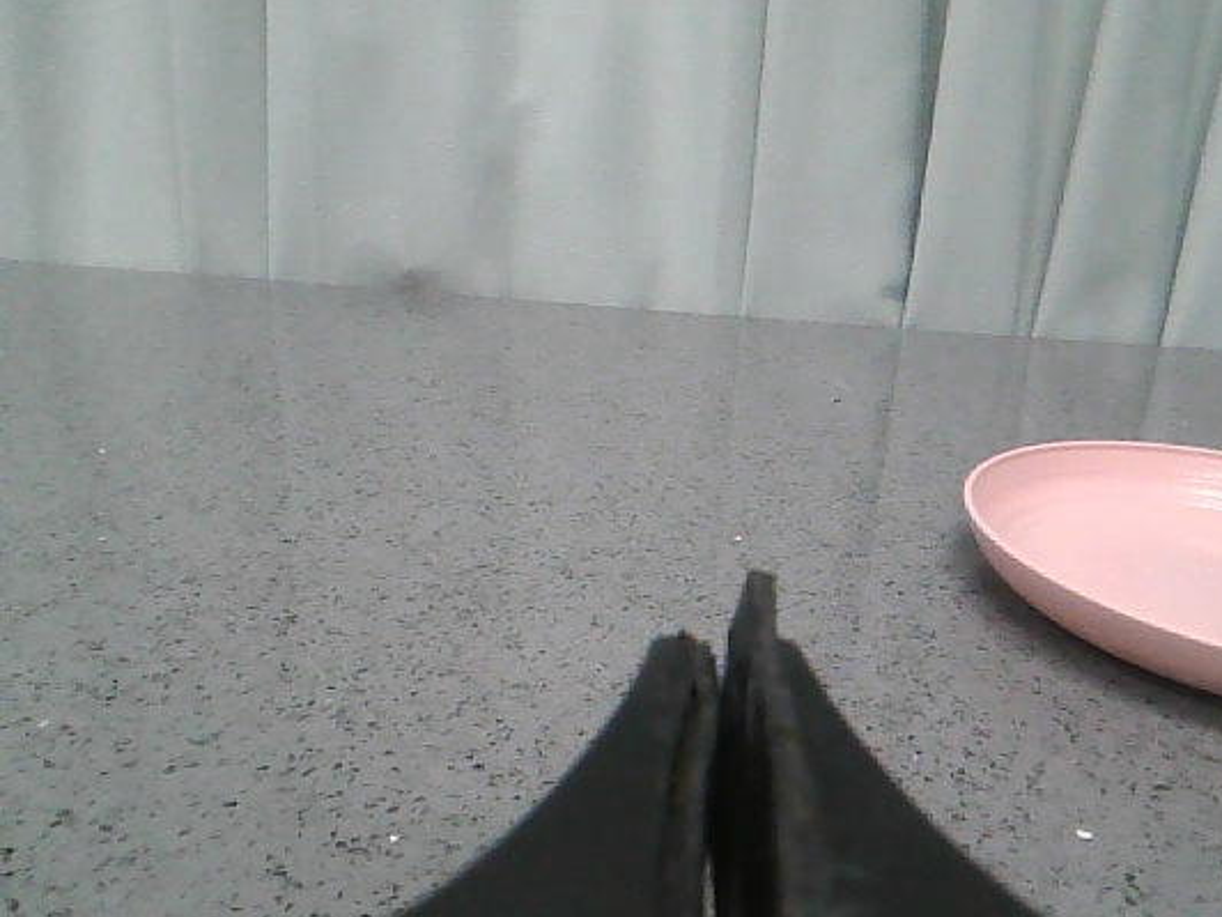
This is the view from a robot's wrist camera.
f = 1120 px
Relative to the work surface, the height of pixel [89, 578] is 0 cm.
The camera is 17 cm above the work surface.
